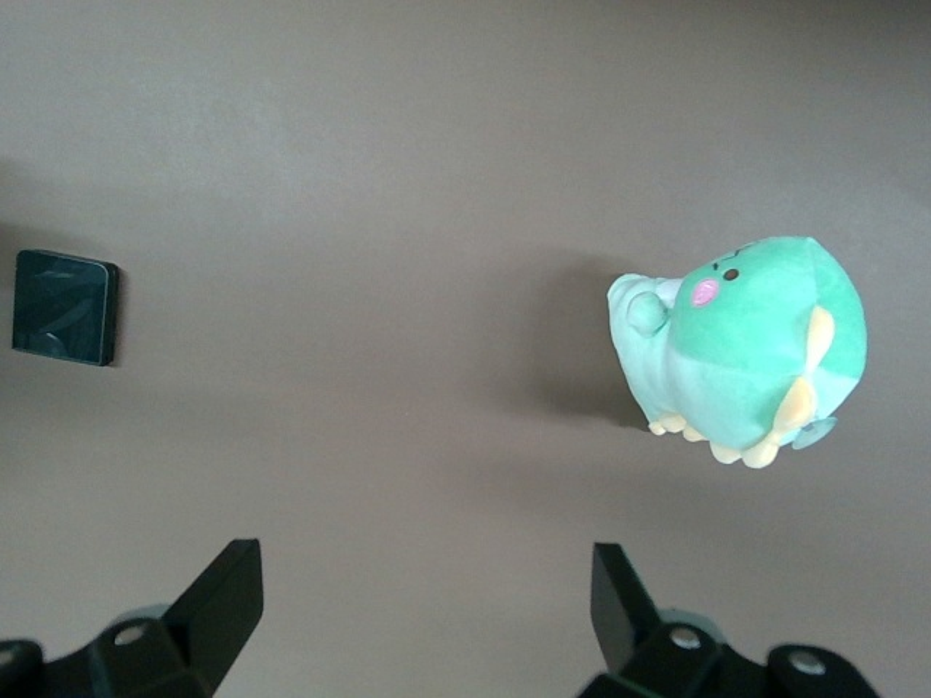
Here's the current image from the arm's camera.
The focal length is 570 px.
### need width of the phone near x=64, y=306
Give it in m. Just the number.
0.078

### Could you estimate how far the phone near x=64, y=306 is from the camera (m)? Just the number.
0.444

